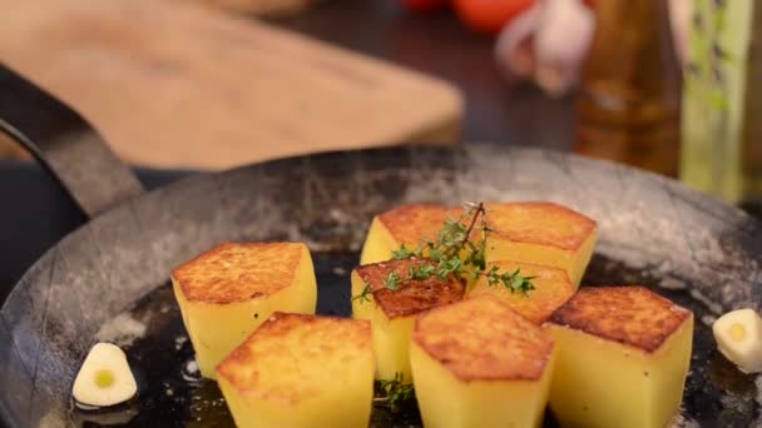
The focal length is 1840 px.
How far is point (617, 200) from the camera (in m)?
0.676
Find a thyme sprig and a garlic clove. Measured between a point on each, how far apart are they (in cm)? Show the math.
Thyme sprig: at (455, 255), depth ≈ 59.1 cm
Garlic clove: at (104, 377), depth ≈ 57.8 cm
Offset in the image plane ≈ 11.7 cm
Depth offset = 59.1 − 57.8 = 1.3 cm
Total distance = √(offset in the image plane² + depth offset²) = √(11.7² + 1.3²) = 11.8 cm
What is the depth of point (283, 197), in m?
0.692
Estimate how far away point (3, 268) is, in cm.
76.1
